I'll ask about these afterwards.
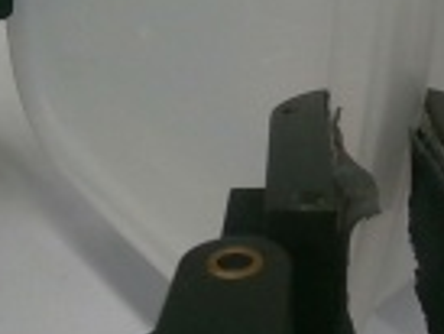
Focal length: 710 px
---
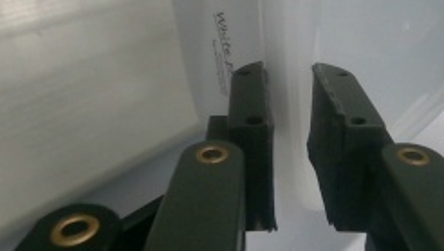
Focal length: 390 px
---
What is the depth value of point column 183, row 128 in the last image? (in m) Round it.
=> 0.21
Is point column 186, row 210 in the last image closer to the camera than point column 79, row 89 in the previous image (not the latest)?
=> yep
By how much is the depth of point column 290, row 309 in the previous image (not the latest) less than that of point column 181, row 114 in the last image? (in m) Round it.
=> 0.15
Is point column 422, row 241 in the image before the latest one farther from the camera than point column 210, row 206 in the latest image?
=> yep
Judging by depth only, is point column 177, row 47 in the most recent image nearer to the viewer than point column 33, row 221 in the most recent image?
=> nope
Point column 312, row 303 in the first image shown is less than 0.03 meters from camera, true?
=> nope
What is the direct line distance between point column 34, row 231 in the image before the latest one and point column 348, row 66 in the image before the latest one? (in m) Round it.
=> 0.18
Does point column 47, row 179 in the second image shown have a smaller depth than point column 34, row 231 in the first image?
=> yep
